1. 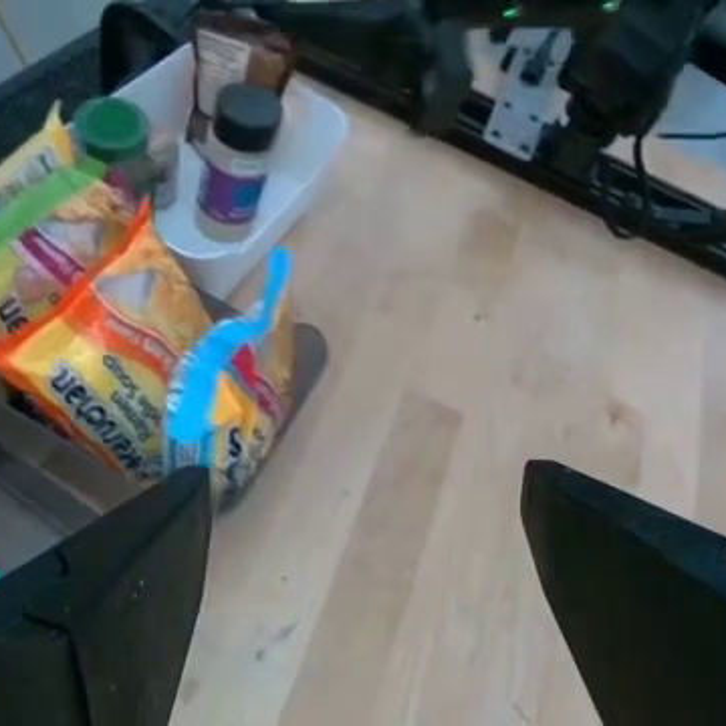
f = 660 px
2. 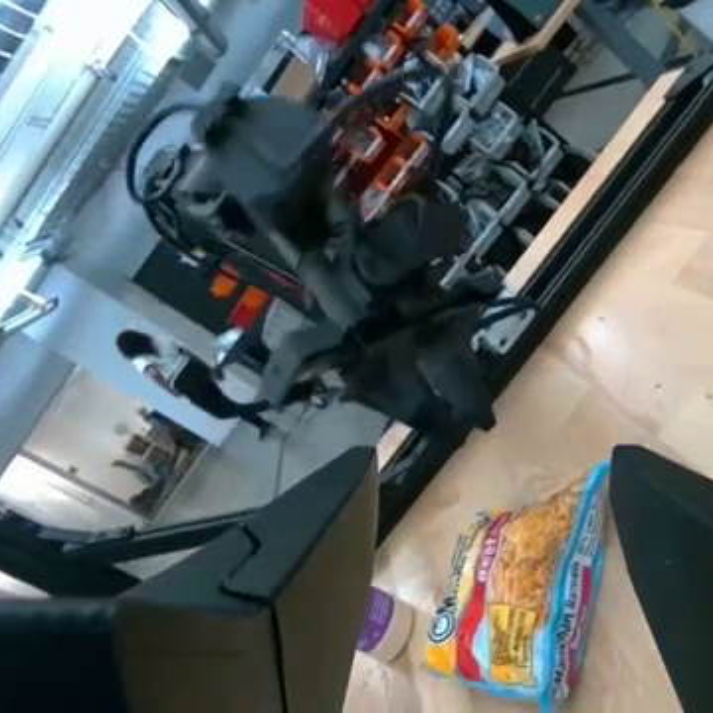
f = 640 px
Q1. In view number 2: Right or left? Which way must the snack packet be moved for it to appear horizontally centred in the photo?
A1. left

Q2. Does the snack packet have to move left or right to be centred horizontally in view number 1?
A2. right

